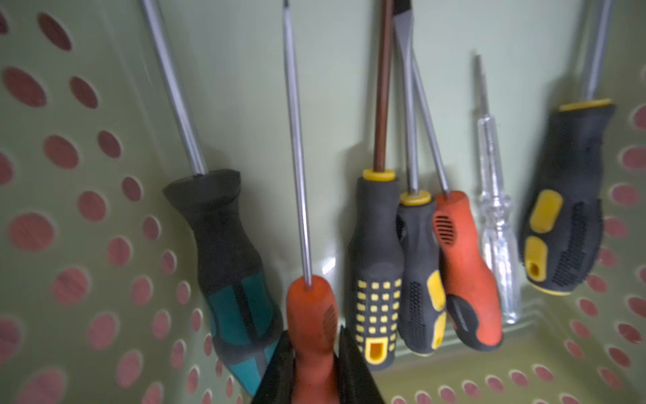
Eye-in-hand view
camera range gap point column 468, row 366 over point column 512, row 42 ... 6 centimetres
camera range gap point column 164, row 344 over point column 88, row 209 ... 2 centimetres
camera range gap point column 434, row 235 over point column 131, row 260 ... 3 centimetres
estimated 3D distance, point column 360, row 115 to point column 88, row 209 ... 10 centimetres
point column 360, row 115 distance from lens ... 10 centimetres
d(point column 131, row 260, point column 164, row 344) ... 3 centimetres
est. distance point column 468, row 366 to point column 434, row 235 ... 11 centimetres
